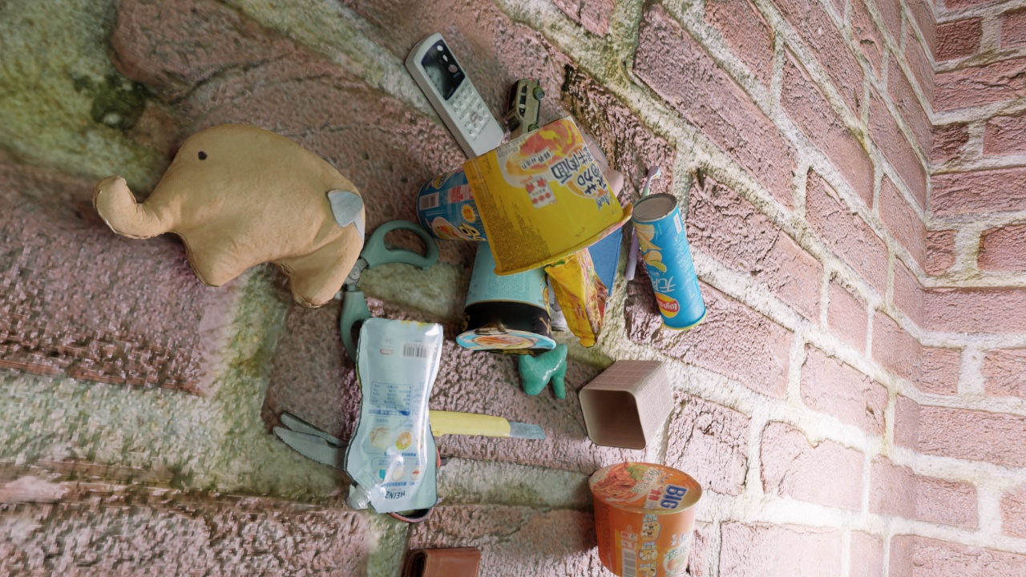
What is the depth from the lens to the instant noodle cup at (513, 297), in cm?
83.1
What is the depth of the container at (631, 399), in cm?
102.4
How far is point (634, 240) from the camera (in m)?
1.11
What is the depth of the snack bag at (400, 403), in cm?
72.6
